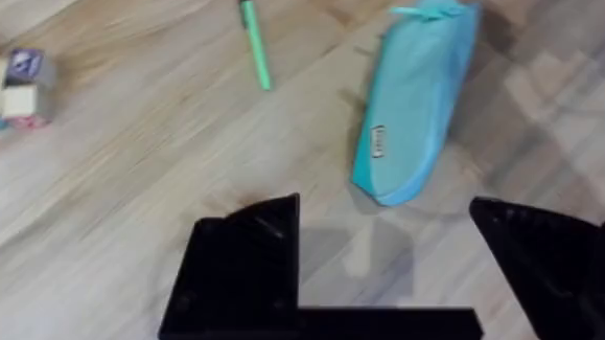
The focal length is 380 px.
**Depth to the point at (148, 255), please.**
38.0 cm.

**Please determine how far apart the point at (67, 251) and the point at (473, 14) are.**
47.5 cm.

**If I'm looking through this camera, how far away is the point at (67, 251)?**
37.3 cm.

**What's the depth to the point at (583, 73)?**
49.0 cm.

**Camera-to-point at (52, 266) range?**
36.8 cm.

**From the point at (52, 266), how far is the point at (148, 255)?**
9.0 cm.

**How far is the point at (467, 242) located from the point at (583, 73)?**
27.8 cm.

